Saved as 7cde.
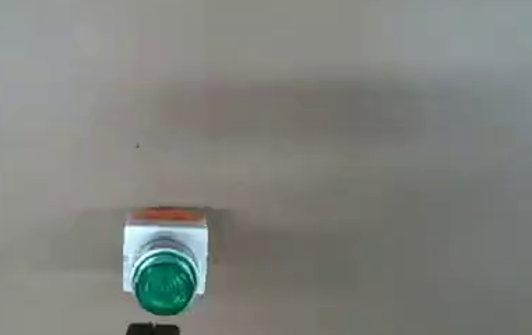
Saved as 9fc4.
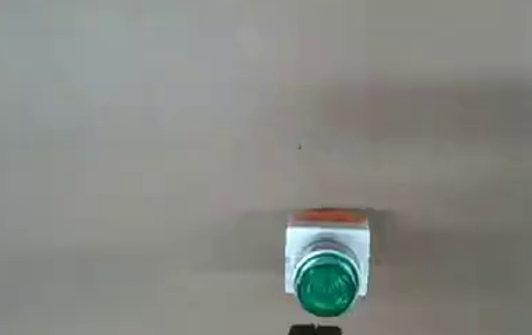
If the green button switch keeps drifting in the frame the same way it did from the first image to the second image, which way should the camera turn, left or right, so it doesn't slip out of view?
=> right
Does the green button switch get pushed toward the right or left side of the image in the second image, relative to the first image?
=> right
